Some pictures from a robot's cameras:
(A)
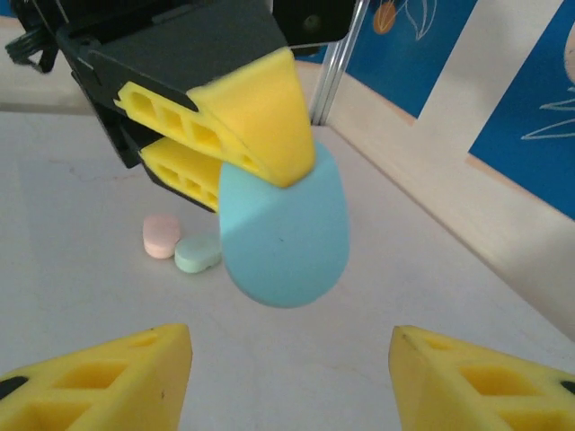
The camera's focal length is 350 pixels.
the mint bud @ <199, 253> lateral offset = 100mm left.
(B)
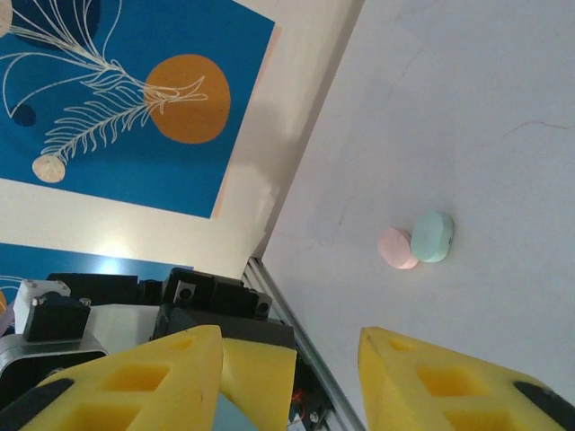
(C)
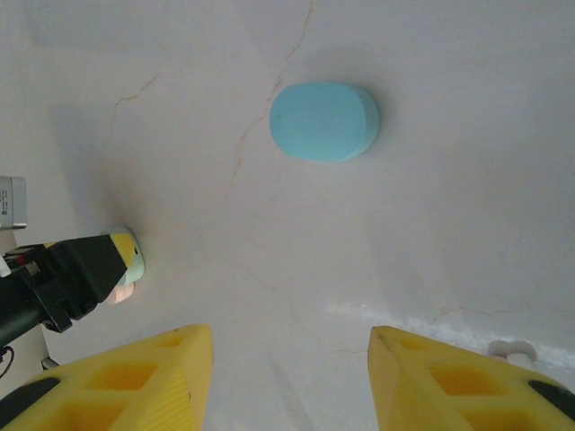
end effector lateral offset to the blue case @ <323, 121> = 17mm right.
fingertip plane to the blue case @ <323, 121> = 112mm.
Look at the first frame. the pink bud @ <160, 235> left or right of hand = Left.
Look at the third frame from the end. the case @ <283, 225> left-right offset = 2mm left.
